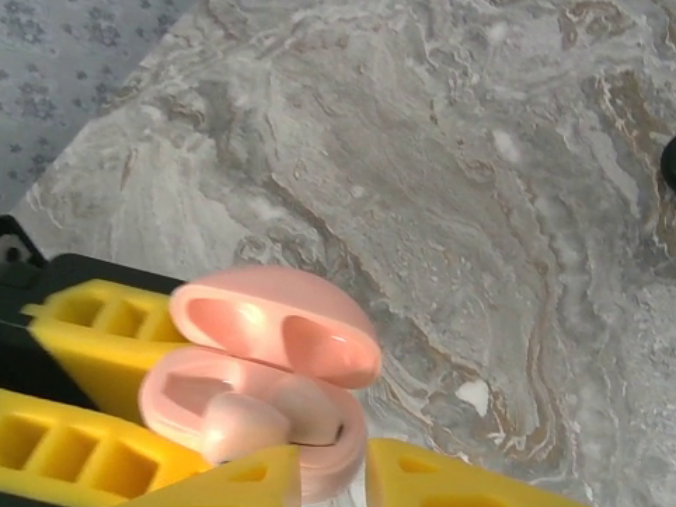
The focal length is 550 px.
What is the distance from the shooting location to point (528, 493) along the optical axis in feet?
0.232

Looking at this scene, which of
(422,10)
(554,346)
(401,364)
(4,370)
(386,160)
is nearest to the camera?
(4,370)

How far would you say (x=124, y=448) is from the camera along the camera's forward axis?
11.4cm

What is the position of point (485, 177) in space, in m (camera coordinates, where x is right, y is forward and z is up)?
(0.105, 0.391, 0.054)

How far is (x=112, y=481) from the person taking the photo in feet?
0.364

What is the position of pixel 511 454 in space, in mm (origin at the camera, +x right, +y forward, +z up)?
(98, 310, -114)

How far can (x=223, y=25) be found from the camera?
23.37 inches

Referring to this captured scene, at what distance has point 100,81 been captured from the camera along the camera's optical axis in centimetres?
66.6

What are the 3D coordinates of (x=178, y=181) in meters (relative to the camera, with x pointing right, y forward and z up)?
(-0.150, 0.515, 0.068)

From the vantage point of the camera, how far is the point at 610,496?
284mm

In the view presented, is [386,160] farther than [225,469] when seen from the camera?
Yes

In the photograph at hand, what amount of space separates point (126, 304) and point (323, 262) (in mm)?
283

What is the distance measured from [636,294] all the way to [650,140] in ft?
0.351

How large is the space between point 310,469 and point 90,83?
674mm

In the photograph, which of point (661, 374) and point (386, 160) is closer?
point (661, 374)

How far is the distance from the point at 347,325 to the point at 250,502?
0.149 ft

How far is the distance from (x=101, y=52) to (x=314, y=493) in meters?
0.673

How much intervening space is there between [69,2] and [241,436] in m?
0.652

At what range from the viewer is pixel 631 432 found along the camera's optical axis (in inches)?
11.51

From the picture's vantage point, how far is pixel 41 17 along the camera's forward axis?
587 mm

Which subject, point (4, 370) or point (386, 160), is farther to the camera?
point (386, 160)

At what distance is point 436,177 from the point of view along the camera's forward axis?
0.407 meters

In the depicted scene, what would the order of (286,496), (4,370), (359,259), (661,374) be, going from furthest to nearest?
1. (359,259)
2. (661,374)
3. (4,370)
4. (286,496)
